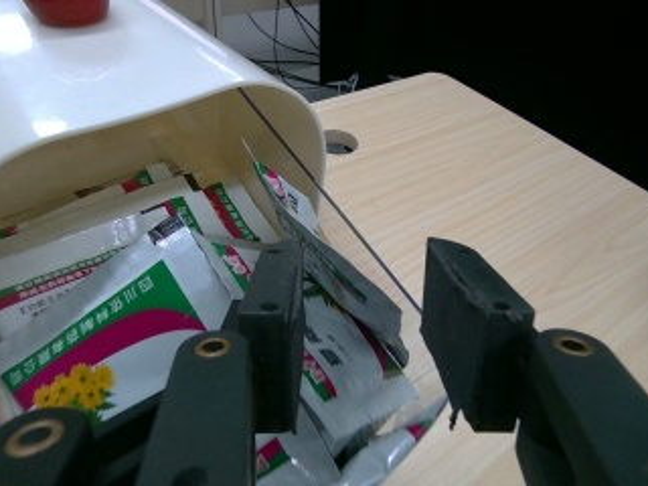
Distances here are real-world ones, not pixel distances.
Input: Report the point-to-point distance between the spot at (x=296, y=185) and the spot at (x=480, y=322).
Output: 12.9 centimetres.
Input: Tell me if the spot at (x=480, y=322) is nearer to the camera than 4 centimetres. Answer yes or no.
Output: No.
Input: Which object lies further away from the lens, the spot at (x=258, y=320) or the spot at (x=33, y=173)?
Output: The spot at (x=33, y=173).
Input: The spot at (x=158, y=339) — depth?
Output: 12.1 centimetres.
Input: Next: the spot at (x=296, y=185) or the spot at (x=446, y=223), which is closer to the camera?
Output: The spot at (x=296, y=185).
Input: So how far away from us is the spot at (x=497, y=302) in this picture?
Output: 7.7 centimetres.
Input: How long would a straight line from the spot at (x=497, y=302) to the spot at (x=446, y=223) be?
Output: 34.4 centimetres.
